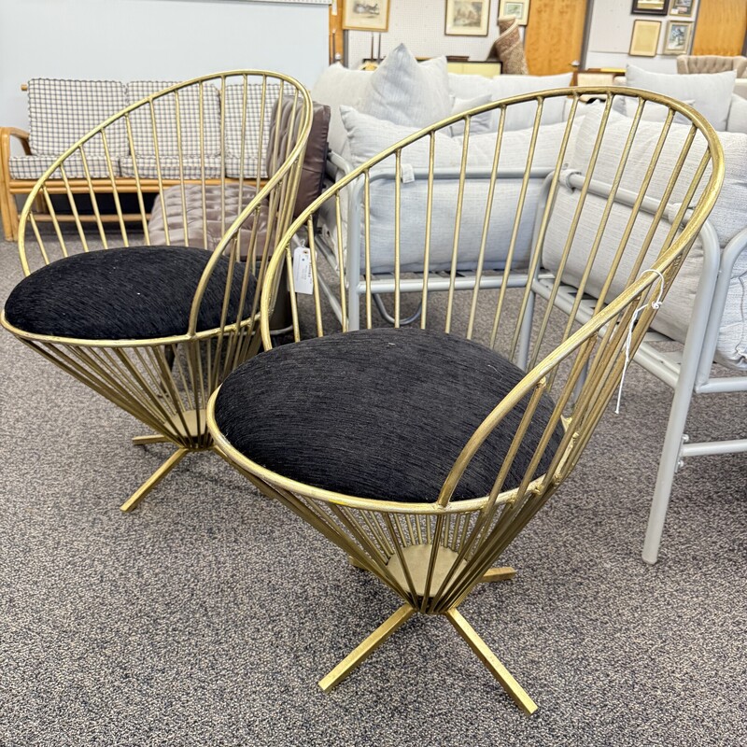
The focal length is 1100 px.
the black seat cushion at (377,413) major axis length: 0.55 m
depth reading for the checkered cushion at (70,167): 4.42 m
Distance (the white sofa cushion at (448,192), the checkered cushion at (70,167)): 2.32 m
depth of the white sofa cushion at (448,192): 2.61 m
